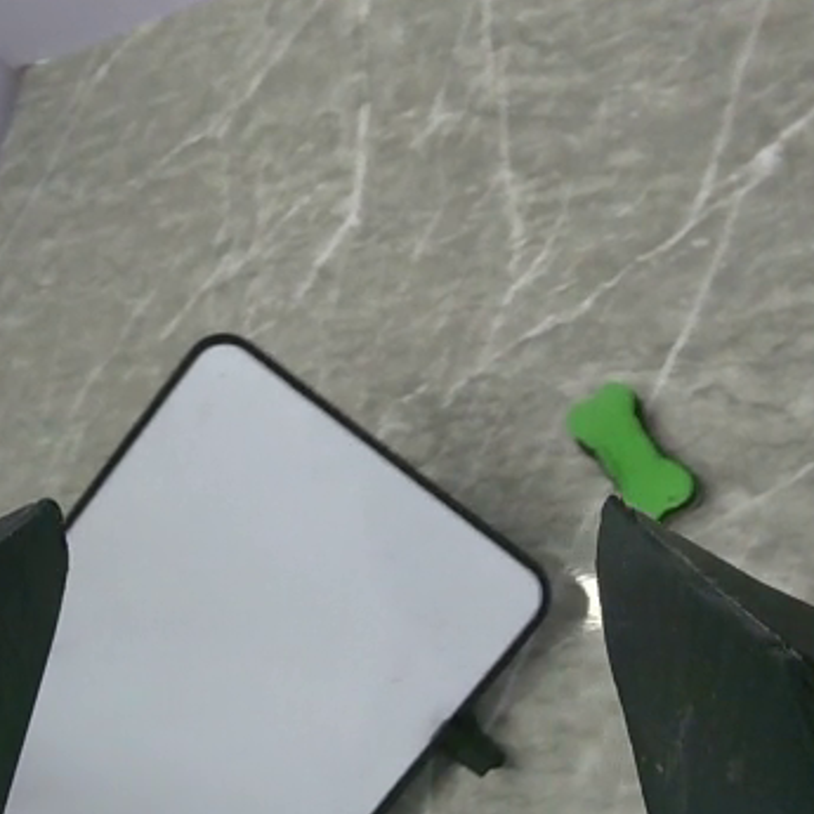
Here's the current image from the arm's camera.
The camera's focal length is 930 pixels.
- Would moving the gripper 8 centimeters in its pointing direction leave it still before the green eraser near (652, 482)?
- Yes
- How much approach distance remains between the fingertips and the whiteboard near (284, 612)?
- 13.0 centimeters
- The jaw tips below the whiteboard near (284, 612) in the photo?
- No
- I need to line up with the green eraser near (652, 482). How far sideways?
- Right 14.2 centimeters
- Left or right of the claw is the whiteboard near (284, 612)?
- Left
